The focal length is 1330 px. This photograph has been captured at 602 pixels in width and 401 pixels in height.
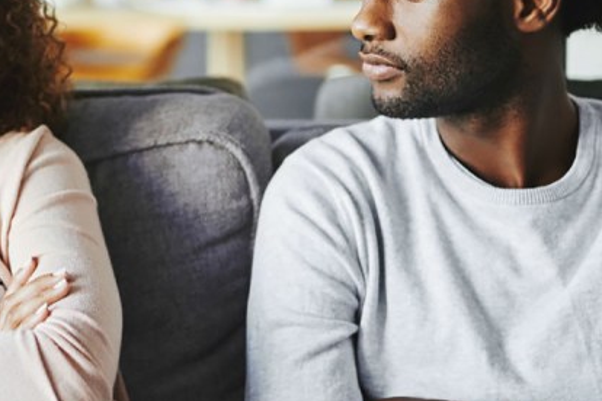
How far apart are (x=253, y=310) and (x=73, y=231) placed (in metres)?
0.22

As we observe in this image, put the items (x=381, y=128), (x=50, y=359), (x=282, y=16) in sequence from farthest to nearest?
(x=282, y=16), (x=381, y=128), (x=50, y=359)

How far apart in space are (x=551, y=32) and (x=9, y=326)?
719 millimetres

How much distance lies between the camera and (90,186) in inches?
63.8

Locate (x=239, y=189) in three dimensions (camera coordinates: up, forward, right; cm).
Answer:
(1, 165, -8)

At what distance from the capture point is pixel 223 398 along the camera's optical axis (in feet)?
5.35

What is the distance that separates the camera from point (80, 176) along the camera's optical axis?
153 cm

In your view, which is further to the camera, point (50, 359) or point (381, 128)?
point (381, 128)

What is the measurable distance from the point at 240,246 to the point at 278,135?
0.25 meters

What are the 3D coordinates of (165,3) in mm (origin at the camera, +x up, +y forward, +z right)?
(711, 4805, -490)

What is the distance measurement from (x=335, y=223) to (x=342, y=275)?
0.06 m

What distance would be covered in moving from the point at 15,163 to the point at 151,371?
1.02 feet

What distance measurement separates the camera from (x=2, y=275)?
143 centimetres

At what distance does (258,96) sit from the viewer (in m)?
6.37

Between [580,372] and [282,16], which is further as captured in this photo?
[282,16]

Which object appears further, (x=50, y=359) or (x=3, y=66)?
(x=3, y=66)

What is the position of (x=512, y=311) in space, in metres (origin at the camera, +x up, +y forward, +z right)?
(-0.12, 1.47, 0.23)

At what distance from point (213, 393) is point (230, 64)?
3.29 m

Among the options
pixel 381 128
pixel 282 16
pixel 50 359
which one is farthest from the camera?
pixel 282 16

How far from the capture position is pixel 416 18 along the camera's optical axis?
151 cm

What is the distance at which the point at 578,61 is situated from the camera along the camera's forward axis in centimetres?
512

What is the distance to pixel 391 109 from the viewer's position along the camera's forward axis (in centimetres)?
151

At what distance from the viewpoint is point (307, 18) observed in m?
4.53
